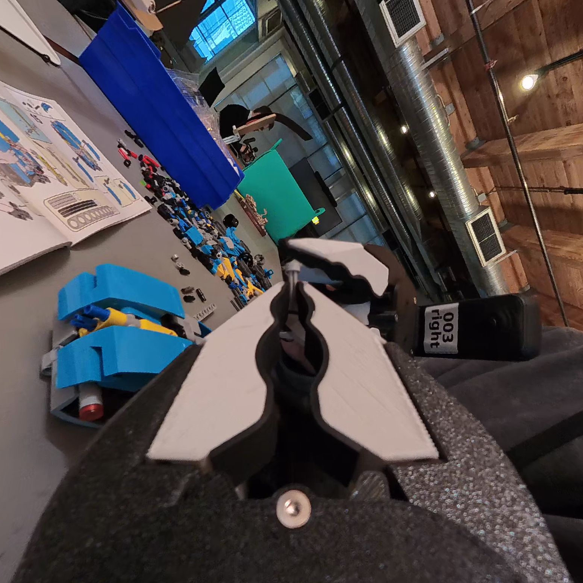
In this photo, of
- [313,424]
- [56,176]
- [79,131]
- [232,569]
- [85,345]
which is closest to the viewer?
[232,569]

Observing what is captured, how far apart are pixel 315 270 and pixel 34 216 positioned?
16.6 centimetres

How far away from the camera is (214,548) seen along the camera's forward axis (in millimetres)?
44

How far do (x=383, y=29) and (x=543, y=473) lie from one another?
408.2 cm

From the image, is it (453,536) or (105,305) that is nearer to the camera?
(453,536)

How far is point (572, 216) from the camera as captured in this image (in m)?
3.431

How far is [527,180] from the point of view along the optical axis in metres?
3.754

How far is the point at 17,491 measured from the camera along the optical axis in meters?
0.107

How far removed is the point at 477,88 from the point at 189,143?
4403mm

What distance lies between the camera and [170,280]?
1.038ft

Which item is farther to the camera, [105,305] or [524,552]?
[105,305]

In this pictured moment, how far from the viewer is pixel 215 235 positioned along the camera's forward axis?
55.2 centimetres

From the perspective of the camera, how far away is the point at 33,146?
0.743ft

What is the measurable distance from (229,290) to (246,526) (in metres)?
0.434

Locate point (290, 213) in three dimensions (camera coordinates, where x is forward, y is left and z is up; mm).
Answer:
(1570, 0, 383)

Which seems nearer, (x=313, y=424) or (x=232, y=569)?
(x=232, y=569)

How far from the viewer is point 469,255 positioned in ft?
13.732

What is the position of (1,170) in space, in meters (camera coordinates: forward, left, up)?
(0.197, 0.179, 0.073)

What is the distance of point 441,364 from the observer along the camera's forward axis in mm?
384

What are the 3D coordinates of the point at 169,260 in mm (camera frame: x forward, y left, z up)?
(344, 135, 32)

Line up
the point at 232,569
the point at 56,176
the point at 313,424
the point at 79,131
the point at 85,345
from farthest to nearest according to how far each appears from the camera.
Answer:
the point at 79,131, the point at 56,176, the point at 85,345, the point at 313,424, the point at 232,569

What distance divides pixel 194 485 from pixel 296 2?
7145mm

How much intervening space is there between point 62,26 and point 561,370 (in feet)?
2.801
